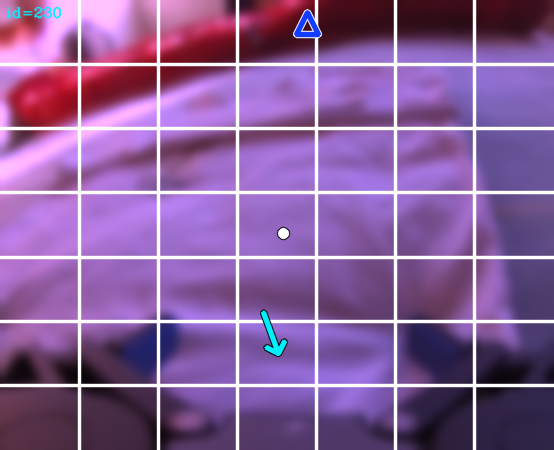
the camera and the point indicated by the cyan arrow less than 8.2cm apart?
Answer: Nope
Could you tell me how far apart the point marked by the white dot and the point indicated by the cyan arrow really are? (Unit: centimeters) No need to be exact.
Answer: ~8cm
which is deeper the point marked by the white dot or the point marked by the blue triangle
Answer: The point marked by the blue triangle
